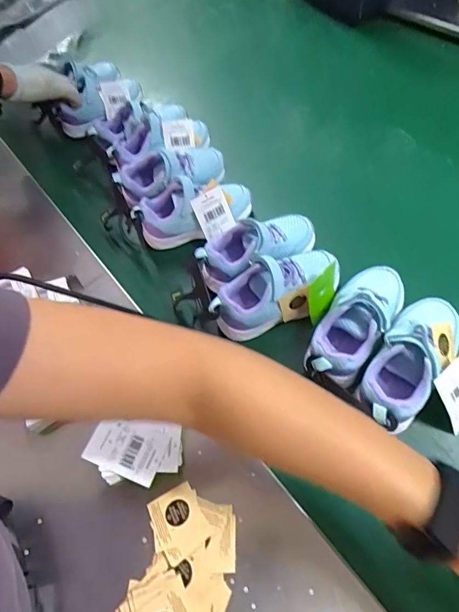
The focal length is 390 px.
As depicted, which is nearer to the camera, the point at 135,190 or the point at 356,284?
the point at 356,284

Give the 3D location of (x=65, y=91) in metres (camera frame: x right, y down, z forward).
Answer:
(-0.294, -0.384, 0.702)

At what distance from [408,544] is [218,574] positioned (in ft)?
0.59

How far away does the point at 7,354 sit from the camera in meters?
0.18

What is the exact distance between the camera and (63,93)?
0.70 m

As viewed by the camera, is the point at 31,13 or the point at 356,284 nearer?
the point at 356,284

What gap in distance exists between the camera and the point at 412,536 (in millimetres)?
237

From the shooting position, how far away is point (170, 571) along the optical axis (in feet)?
1.12

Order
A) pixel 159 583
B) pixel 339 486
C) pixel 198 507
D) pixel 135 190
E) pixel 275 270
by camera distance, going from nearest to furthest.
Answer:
pixel 339 486 < pixel 159 583 < pixel 198 507 < pixel 275 270 < pixel 135 190

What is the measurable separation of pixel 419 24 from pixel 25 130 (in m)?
0.77

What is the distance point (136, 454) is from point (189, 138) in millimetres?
490

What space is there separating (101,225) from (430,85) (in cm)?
70.8

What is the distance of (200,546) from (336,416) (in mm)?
199

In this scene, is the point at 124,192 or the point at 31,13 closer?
the point at 124,192

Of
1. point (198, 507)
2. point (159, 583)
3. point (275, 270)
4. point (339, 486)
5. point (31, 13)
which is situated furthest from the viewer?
point (31, 13)

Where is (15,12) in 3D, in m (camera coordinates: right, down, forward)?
(-0.385, -0.526, 0.704)

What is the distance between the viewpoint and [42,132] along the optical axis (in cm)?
76.6

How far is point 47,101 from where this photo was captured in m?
0.68

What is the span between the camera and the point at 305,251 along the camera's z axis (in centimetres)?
51.9

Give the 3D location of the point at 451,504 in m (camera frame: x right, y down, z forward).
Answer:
(0.134, 0.120, 0.237)

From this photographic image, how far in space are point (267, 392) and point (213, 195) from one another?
1.184 feet

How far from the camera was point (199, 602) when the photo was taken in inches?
12.98

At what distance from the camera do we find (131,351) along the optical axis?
22.8 centimetres
